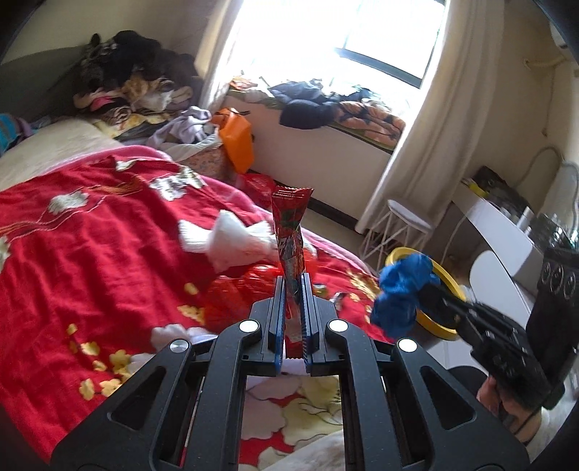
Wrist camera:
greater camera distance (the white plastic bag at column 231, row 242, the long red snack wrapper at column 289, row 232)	white plastic bag
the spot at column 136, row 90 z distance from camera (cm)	100.5
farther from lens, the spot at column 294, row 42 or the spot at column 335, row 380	spot at column 294, row 42
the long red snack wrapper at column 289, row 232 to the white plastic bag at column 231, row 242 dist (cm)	17.2
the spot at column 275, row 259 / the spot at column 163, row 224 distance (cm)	19.7
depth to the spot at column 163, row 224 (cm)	32.6
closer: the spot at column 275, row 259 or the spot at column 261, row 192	spot at column 275, row 259
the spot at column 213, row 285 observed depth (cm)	23.0
